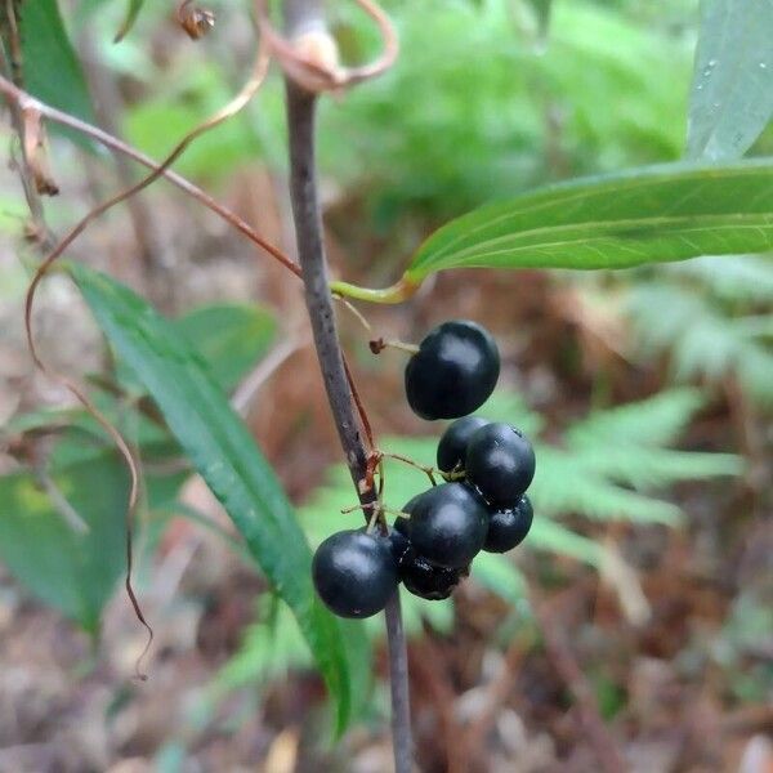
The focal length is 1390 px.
* **the green leaf located at (x=226, y=467) distance from the berry cluster located at (x=446, y=505) (inches):** 1.0
* **the green leaf located at (x=226, y=467) range from camera (inches):** 5.4
* **the berry cluster observed depth (inches):** 4.8
* **camera depth of the glossy black fruit located at (x=452, y=371) (inches):** 5.0
* **true distance the glossy black fruit located at (x=452, y=371) to the spot at pixel (x=434, y=536) (inches):** 0.6
* **distance from camera to the berry stalk (inches):** 4.7
* **the spot at pixel (x=420, y=391) → the berry stalk located at (x=330, y=348) length (inches):** 0.5
* **distance between the spot at pixel (x=320, y=295) and the spot at pixel (x=664, y=200) (inches):** 1.2
